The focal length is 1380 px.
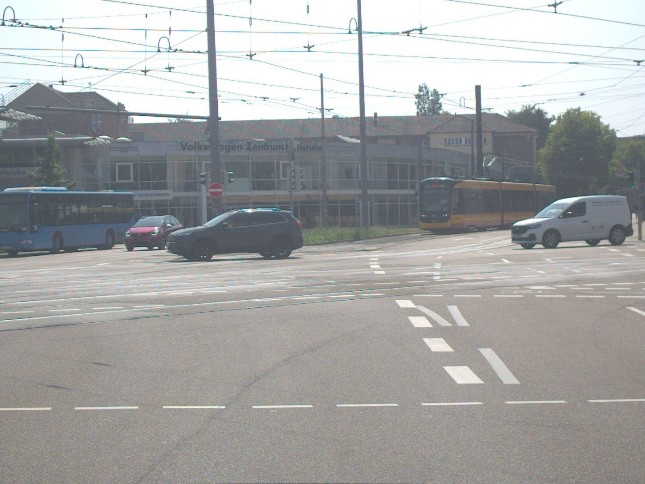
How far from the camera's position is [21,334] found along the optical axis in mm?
17289

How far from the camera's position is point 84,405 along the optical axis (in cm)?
1125

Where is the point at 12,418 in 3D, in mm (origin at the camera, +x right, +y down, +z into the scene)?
(-2371, 1341, 10528)

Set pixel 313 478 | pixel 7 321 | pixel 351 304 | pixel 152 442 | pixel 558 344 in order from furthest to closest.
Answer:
1. pixel 351 304
2. pixel 7 321
3. pixel 558 344
4. pixel 152 442
5. pixel 313 478

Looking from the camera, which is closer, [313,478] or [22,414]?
[313,478]

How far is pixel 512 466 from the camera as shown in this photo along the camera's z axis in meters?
8.60

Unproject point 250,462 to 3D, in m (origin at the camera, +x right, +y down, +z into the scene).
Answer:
(-0.45, 1.37, 8.68)

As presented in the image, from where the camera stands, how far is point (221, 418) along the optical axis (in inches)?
416

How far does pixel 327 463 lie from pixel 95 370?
18.5ft

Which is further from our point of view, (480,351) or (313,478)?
(480,351)

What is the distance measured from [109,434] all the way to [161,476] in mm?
1683

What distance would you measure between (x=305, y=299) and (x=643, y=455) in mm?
14466

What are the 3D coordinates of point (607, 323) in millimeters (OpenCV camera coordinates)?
(3917, 1110, 19056)

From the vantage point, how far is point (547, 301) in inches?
897

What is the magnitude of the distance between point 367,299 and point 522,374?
9.59 metres

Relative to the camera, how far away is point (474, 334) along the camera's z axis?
17.7m

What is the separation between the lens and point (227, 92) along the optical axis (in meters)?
55.3

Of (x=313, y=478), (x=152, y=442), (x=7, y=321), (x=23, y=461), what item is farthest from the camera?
(x=7, y=321)

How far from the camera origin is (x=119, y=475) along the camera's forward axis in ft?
26.7

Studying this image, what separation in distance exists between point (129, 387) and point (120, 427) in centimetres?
245

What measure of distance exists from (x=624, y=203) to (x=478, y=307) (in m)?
30.3

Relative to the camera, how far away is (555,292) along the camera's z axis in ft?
80.7
